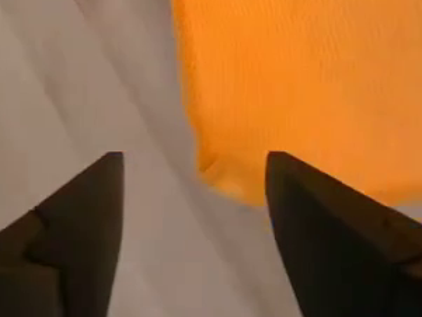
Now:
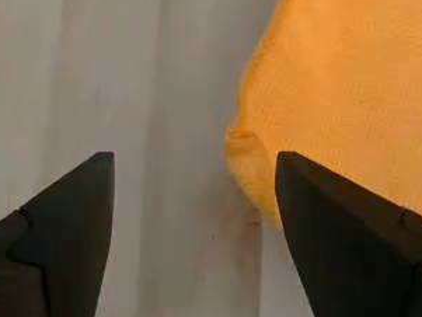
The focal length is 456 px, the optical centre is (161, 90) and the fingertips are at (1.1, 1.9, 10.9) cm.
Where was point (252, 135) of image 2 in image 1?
[218, 156]
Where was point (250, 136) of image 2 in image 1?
[218, 158]
